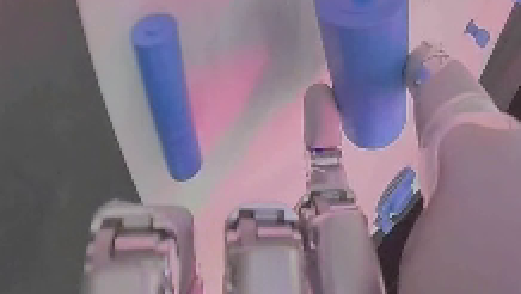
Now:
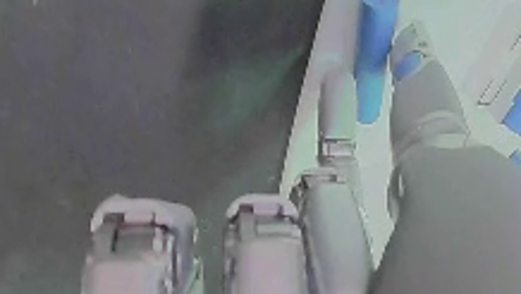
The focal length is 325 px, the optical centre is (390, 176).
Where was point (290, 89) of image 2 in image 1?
[120, 173]
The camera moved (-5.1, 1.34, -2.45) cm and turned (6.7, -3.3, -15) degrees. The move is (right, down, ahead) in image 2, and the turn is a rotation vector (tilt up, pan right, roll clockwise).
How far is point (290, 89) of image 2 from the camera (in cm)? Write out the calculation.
Same point in image 1: (120, 173)
Lens distortion: too large to triangulate
Estimated depth ≈ 12.5 cm
